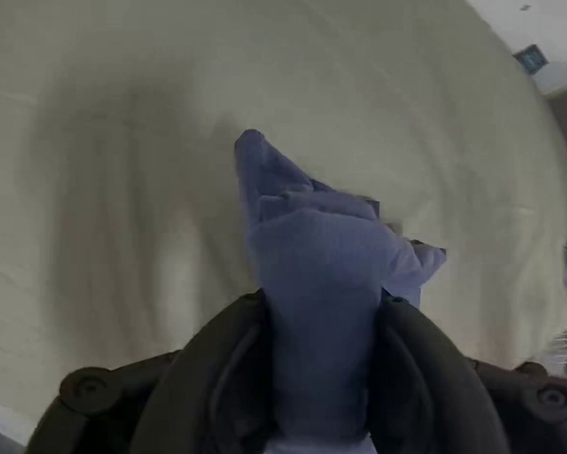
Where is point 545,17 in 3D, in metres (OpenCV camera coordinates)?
(1.073, -0.815, 0.526)

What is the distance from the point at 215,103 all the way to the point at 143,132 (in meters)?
0.058

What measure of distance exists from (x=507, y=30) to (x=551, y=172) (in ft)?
2.208

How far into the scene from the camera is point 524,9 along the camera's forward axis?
545mm

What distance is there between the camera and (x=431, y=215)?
274mm

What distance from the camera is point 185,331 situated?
0.167 m

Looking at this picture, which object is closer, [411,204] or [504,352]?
[411,204]

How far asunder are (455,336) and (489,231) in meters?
0.170

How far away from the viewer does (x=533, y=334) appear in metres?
0.413

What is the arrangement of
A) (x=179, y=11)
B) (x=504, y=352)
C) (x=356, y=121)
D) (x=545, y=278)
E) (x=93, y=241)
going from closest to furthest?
(x=93, y=241) → (x=179, y=11) → (x=356, y=121) → (x=504, y=352) → (x=545, y=278)

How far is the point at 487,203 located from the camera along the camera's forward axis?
13.41 inches

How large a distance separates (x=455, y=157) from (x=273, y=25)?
0.284 m

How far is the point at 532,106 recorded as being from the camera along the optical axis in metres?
0.647

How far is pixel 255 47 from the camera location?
205 mm

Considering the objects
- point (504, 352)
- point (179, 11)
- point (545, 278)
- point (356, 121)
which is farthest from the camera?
point (545, 278)

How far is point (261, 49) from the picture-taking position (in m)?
0.208

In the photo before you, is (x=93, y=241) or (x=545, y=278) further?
(x=545, y=278)

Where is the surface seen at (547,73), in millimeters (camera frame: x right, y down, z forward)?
(1332, -719, 788)

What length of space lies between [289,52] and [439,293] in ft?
0.966

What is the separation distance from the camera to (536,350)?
1.397 feet

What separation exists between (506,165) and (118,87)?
605 millimetres

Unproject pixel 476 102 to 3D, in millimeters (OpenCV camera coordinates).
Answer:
(359, -221, 389)

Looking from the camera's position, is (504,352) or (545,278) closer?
(504,352)
